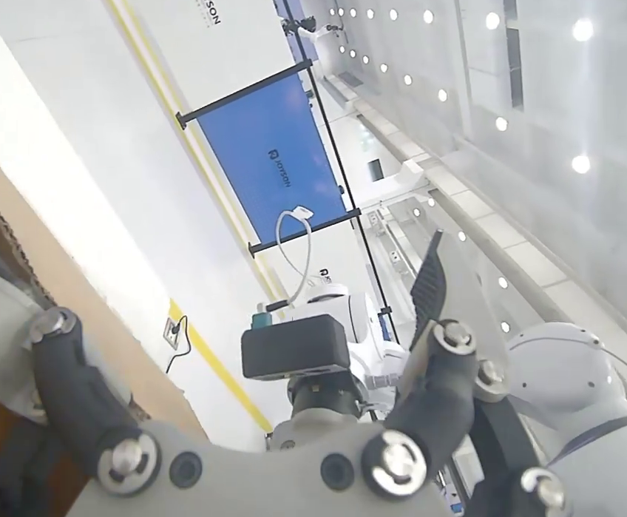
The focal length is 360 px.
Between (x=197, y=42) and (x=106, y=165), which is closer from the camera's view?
(x=106, y=165)

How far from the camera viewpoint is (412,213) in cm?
730.8

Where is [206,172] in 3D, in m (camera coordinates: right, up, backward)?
(-0.924, 0.741, -2.949)

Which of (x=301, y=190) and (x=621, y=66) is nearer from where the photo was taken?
(x=301, y=190)

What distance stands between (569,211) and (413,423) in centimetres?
643.8

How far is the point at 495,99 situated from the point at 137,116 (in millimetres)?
5425

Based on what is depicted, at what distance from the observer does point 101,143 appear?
1.65 meters

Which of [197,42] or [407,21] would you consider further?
[407,21]

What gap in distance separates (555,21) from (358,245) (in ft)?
12.23

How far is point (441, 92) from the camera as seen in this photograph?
6445mm

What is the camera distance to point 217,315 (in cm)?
237.8

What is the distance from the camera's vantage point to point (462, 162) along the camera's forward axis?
6674mm

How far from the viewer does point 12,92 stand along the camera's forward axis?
361mm

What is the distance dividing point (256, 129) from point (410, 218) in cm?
511.7

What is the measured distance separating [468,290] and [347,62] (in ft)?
26.56

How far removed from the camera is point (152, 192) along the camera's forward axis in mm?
2029

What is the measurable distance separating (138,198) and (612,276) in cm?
611.5

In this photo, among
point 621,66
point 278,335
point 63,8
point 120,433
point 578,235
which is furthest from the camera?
point 578,235

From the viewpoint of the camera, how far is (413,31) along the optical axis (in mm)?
6189

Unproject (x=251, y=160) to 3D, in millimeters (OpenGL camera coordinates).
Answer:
(-536, 848, -2975)

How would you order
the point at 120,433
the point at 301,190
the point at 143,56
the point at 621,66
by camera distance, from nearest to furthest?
the point at 120,433
the point at 143,56
the point at 301,190
the point at 621,66

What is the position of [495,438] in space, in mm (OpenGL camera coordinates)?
(39, -39, -84)

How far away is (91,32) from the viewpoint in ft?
5.87
